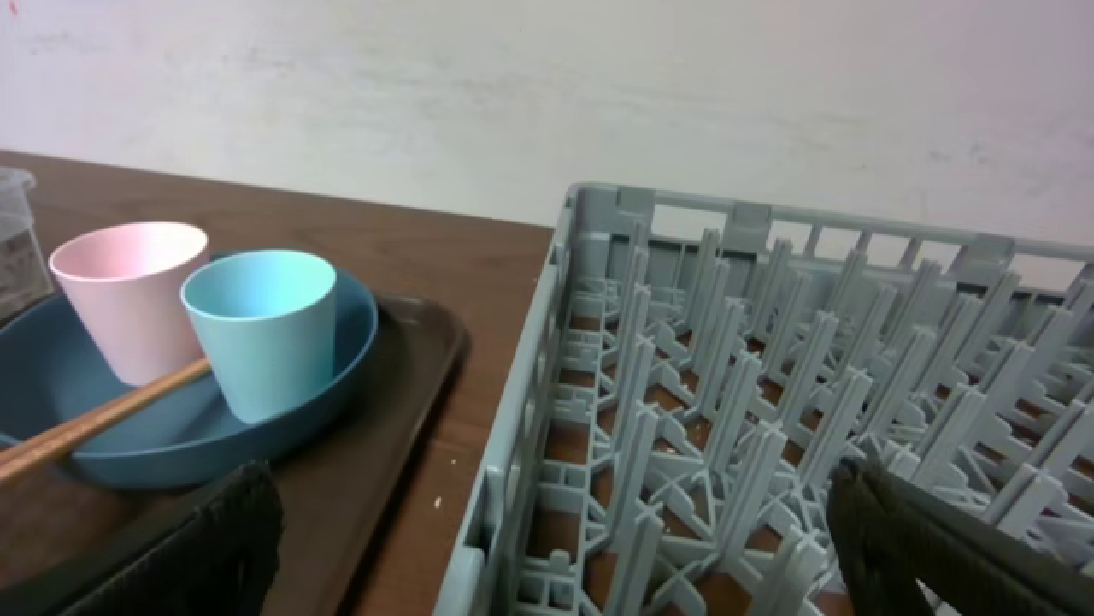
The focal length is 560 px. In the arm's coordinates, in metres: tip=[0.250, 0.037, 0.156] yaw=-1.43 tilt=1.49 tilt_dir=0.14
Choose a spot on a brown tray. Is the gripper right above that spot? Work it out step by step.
Brown tray: at (62, 514)
Spot straight below the gripper: below the picture
Offset right in the picture ≈ -0.224 m
Offset up in the picture ≈ 0.115 m
Picture right, in the arm's axes = (cos(yaw), sin(yaw)) = (cos(-1.43), sin(-1.43)) = (0.140, -0.990)
Picture up, in the arm's axes = (-sin(yaw), cos(yaw)) = (0.990, 0.140)
Move = offset right × picture right + offset up × picture up = -0.224 × (0.140, -0.990) + 0.115 × (0.990, 0.140) = (0.082, 0.238) m
New position = tip + move = (0.250, 0.037) + (0.082, 0.238) = (0.332, 0.275) m
Length of the move = √(0.082² + 0.238²) = 0.252 m
Lined up (within 0.02 m)? 0.252 ≥ 0.02, so no
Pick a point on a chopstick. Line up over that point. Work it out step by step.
Chopstick: at (52, 445)
Spot straight below the gripper: below the picture
Offset right in the picture ≈ -0.200 m
Offset up in the picture ≈ 0.104 m
Picture right, in the arm's axes = (cos(yaw), sin(yaw)) = (cos(-1.43), sin(-1.43)) = (0.140, -0.990)
Picture up, in the arm's axes = (-sin(yaw), cos(yaw)) = (0.990, 0.140)
Move = offset right × picture right + offset up × picture up = -0.200 × (0.140, -0.990) + 0.104 × (0.990, 0.140) = (0.075, 0.213) m
New position = tip + move = (0.250, 0.037) + (0.075, 0.213) = (0.325, 0.250) m
Length of the move = √(0.075² + 0.213²) = 0.226 m
Lined up before the move (within 0.02 m)? 0.226 ≥ 0.02, so no
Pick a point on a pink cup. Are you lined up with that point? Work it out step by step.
Pink cup: at (130, 315)
Spot straight below the gripper: below the picture
Offset right in the picture ≈ -0.220 m
Offset up in the picture ≈ 0.191 m
Picture right, in the arm's axes = (cos(yaw), sin(yaw)) = (cos(-1.43), sin(-1.43)) = (0.140, -0.990)
Picture up, in the arm's axes = (-sin(yaw), cos(yaw)) = (0.990, 0.140)
Move = offset right × picture right + offset up × picture up = -0.220 × (0.140, -0.990) + 0.191 × (0.990, 0.140) = (0.158, 0.245) m
New position = tip + move = (0.250, 0.037) + (0.158, 0.245) = (0.408, 0.282) m
Length of the move = √(0.158² + 0.245²) = 0.292 m
Lined up (within 0.02 m)? 0.292 ≥ 0.02, so no
